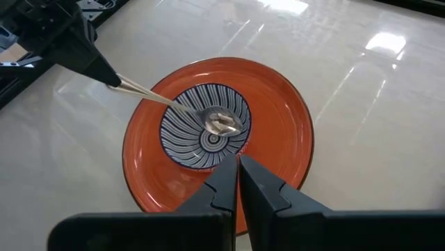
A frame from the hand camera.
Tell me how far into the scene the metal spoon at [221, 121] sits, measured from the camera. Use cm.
About 31.7 centimeters from the camera.
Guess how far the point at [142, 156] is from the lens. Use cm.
Somewhere near 33.8 centimeters.
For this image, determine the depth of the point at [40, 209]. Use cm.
The point at [40, 209] sits about 36.0 centimeters away.
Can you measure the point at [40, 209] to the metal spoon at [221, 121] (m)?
Approximately 0.327 meters.
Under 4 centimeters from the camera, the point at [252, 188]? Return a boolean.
false
